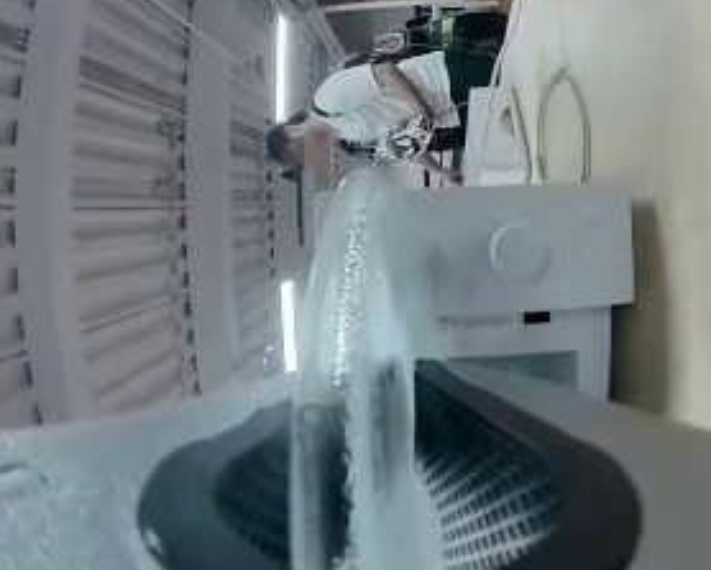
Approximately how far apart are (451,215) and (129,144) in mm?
2653

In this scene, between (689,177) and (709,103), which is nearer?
(709,103)

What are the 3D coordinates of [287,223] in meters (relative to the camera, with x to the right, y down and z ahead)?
(-0.824, -0.715, 4.610)

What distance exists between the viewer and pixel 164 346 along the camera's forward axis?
2785 millimetres

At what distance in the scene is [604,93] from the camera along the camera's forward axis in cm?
25.6

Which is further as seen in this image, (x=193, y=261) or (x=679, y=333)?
(x=193, y=261)

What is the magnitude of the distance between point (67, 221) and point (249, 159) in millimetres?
2521

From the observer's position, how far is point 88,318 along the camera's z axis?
2087 millimetres

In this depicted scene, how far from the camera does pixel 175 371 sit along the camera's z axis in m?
2.91

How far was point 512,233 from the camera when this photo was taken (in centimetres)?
23.3

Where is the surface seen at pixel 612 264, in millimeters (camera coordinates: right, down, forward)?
(170, -6, 227)

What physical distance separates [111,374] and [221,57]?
2369 mm

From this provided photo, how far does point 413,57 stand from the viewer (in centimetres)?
115.0

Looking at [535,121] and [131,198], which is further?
[131,198]

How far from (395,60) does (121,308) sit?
2.21 metres

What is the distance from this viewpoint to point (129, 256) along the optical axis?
237.6 centimetres

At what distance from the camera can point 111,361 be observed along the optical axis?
2275 millimetres

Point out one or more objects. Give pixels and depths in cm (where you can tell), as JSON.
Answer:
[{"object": "plate", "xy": [336, 402]}, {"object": "microwave", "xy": [528, 274], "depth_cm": 23.8}]
